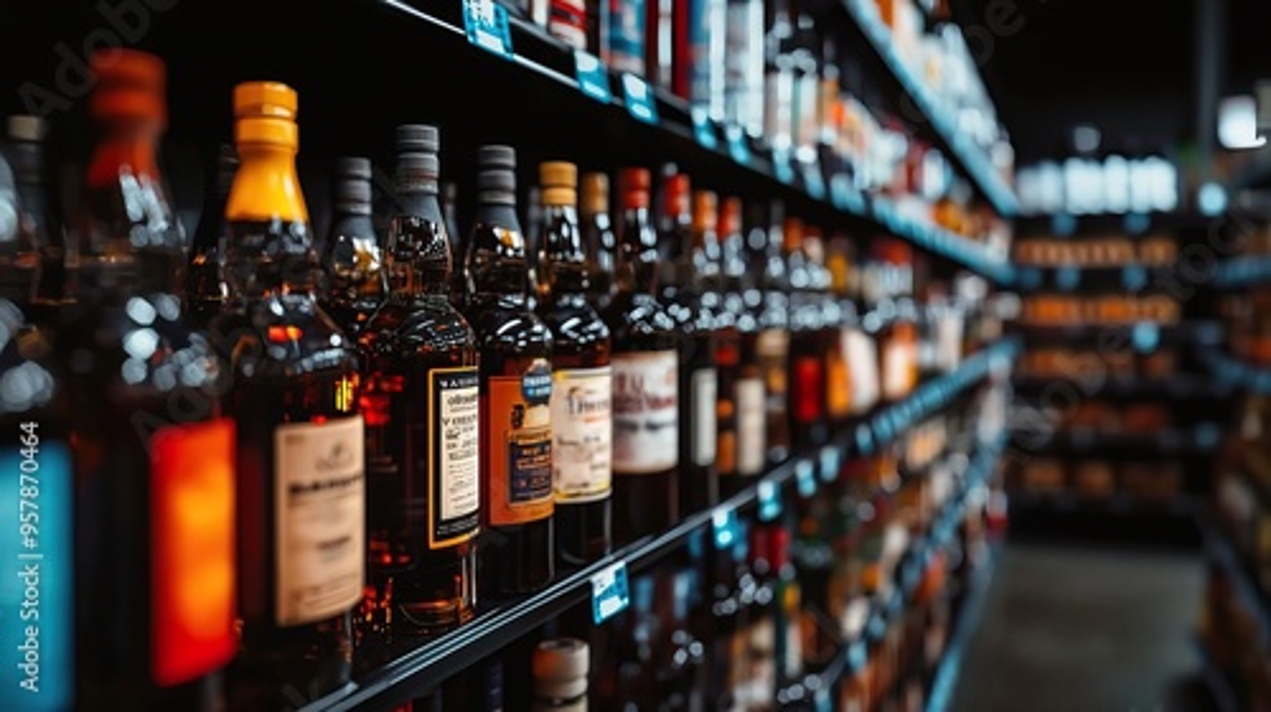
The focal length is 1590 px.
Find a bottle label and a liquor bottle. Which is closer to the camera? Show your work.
Bottle label: at (191, 550), depth: about 70.6 cm
Liquor bottle: at (420, 420), depth: about 89.4 cm
Depths: 70.6 < 89.4
Answer: bottle label
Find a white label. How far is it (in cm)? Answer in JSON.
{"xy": [319, 520], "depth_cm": 78.3}
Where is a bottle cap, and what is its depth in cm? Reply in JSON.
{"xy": [128, 85], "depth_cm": 68.8}
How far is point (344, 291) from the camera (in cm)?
99.8
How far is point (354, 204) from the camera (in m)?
0.956
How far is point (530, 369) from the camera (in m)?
0.998
